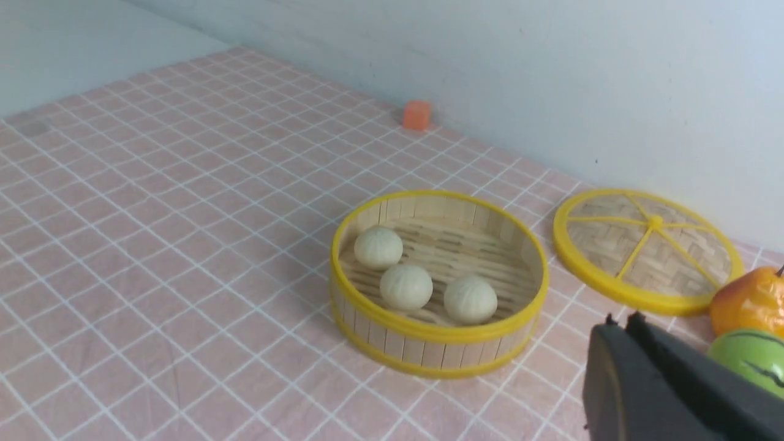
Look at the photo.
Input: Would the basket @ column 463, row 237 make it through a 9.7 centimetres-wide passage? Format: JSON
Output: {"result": false}
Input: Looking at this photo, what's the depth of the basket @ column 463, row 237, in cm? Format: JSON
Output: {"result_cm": 64.4}
